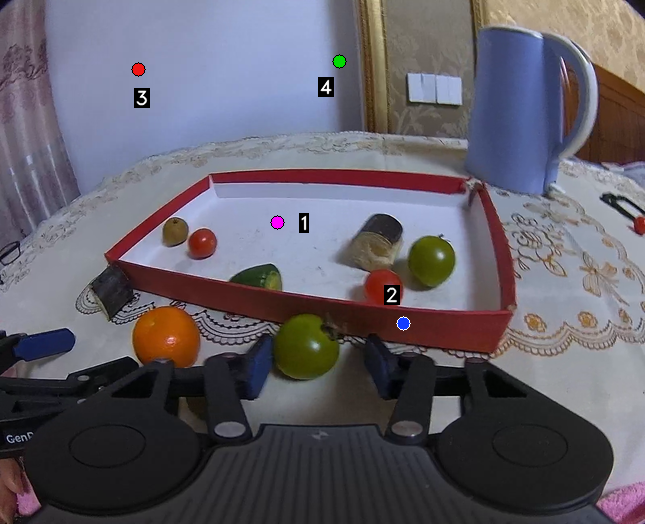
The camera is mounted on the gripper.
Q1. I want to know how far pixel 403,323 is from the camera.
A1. 15.1 centimetres

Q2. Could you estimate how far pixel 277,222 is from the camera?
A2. 29.0 centimetres

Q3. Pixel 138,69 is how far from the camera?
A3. 74.0 centimetres

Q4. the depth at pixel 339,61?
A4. 76.1 centimetres

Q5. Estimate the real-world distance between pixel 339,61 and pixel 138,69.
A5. 69.1 centimetres

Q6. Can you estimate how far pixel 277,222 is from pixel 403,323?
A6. 17.8 centimetres

